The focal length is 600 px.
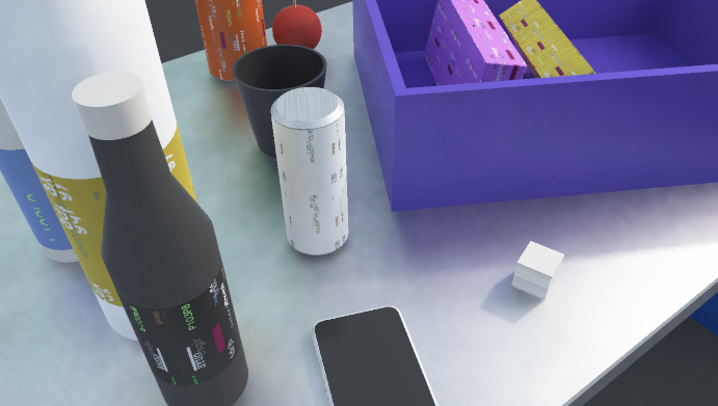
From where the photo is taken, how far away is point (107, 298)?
1.351ft

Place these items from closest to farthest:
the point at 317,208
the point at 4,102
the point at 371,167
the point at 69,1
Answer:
the point at 69,1 → the point at 4,102 → the point at 317,208 → the point at 371,167

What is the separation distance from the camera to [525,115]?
491 mm

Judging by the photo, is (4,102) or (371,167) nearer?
(4,102)

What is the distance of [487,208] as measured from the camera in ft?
1.79

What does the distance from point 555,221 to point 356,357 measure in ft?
0.74

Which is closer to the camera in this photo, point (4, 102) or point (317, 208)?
point (4, 102)

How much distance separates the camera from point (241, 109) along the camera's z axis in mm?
674

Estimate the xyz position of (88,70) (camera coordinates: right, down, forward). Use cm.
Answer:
(-13.5, -6.6, 29.9)

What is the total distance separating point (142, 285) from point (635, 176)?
1.452ft

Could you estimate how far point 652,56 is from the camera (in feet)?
2.44

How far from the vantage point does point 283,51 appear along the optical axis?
1.987 ft

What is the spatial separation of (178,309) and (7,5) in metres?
0.17

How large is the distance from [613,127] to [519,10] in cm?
20.2

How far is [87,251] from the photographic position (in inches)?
14.96

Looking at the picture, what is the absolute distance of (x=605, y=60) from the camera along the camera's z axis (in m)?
0.74

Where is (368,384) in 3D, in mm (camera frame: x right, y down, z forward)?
(6, 122, 401)

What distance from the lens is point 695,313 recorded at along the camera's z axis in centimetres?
133.0

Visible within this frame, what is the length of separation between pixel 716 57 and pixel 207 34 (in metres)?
0.57

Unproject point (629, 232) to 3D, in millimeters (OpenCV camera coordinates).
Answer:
(232, 25, 520)

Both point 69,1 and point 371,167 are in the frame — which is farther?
point 371,167

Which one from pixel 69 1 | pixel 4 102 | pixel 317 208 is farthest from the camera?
pixel 317 208

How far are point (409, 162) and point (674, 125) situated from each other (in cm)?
22.8
